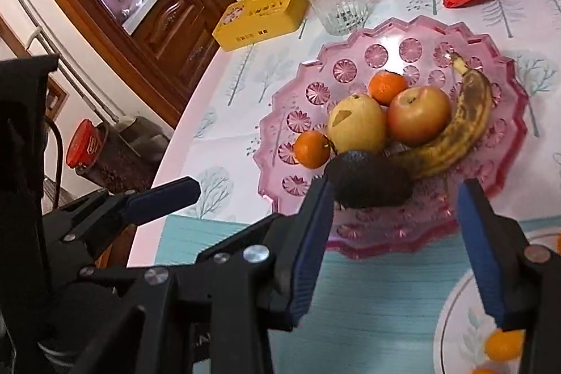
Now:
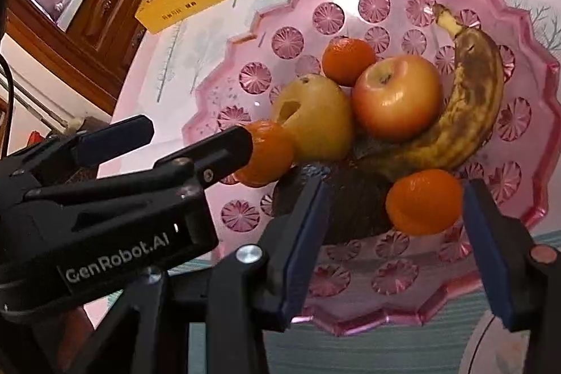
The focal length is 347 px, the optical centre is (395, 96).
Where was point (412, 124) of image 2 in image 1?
[426, 132]
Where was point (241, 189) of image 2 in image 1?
[299, 168]
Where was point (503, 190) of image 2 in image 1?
[481, 178]
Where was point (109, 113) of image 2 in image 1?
[163, 117]
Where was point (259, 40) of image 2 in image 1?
[322, 66]
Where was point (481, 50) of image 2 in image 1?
[477, 84]
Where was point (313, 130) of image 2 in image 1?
[359, 130]
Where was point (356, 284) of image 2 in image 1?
[373, 233]
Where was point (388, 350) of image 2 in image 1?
[389, 297]
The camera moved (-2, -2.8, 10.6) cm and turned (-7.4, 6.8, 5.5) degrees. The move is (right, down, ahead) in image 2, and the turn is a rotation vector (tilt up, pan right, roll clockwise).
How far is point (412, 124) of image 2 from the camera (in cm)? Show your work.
Match in image 1: (426, 132)
Lens distortion: small
Without the rotation = (426, 132) rotated by (7.4, -6.8, -5.5) degrees = (386, 86)
Shift in y = 86 − 124 = -38 px
Pixels from centre = 86 − 96 = -10 px
Depth = (focal length × move down − pixels from centre × move ahead) / shift = (347 × (-2.8) − (-10) × 10.6) / (-38) = (-971.6 − (-106)) / (-38) = -865.6 / (-38) = 22.8 cm
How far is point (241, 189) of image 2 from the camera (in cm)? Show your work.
Match in image 1: (299, 168)
Lens distortion: too large to triangulate
Estimated depth ≈ 24.2 cm
